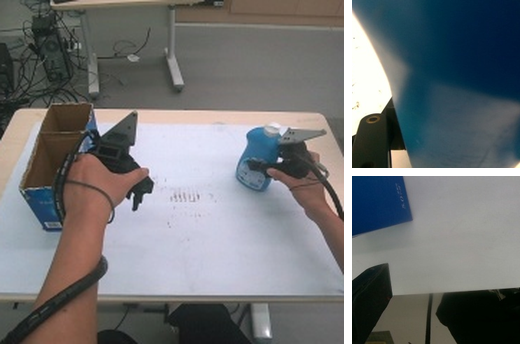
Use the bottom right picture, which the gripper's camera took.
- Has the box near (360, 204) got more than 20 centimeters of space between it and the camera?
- No
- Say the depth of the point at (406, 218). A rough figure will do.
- About 23 centimeters
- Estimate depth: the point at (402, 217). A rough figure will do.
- About 21 centimeters
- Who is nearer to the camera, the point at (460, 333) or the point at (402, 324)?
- The point at (460, 333)
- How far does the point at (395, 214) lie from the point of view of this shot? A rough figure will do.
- About 19 centimeters
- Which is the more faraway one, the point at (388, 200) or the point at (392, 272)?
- The point at (392, 272)
